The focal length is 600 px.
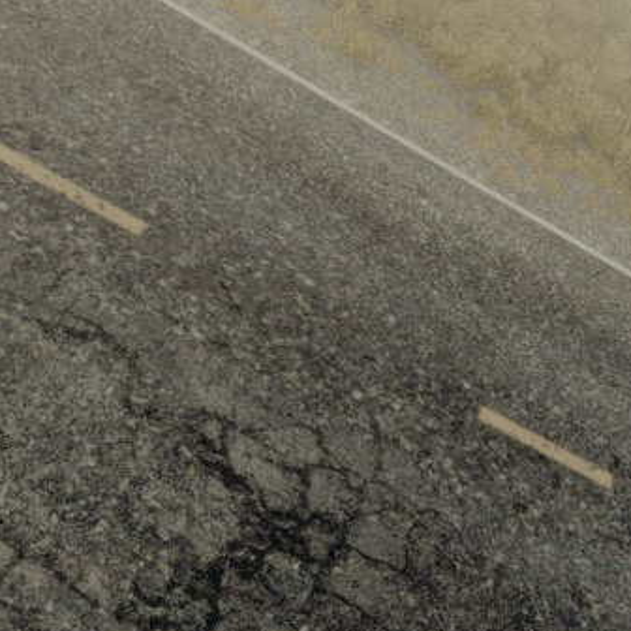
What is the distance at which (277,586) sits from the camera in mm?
3988

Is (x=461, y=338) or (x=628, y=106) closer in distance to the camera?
(x=461, y=338)

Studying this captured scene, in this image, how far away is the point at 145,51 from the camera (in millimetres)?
7262

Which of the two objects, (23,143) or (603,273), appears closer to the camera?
(23,143)

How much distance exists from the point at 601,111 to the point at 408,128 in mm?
4117

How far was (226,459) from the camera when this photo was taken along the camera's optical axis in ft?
14.6

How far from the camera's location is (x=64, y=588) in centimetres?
359

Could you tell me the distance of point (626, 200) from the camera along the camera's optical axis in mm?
9586

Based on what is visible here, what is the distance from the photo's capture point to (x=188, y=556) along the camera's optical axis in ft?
12.9

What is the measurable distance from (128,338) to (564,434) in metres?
4.17

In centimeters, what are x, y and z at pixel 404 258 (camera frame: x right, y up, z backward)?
(96, 56, -659)

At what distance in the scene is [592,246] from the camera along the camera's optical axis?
27.9ft

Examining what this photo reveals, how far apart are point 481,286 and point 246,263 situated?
2.69 meters

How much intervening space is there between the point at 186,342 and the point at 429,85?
21.0ft

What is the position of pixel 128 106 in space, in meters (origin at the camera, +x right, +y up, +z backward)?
(-1.87, 2.02, -6.54)

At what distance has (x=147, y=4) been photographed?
7926mm

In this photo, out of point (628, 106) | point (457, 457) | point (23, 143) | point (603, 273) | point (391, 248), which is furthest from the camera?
point (628, 106)

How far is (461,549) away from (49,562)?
10.0ft

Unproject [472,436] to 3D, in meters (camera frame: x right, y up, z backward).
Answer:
(1.44, -1.13, -5.36)

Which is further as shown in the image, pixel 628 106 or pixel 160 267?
pixel 628 106

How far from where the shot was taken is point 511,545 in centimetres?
479

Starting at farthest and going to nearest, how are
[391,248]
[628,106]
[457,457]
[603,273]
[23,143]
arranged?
[628,106] > [603,273] > [391,248] > [23,143] > [457,457]

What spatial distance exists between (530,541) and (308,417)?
7.19 ft
